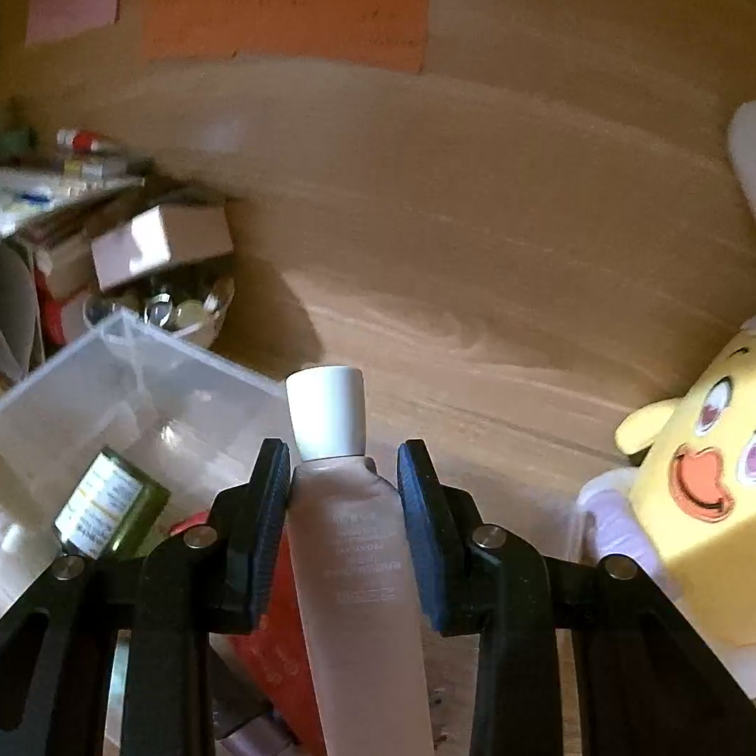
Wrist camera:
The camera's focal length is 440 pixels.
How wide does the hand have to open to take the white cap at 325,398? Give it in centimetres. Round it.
2
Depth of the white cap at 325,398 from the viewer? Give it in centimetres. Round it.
12
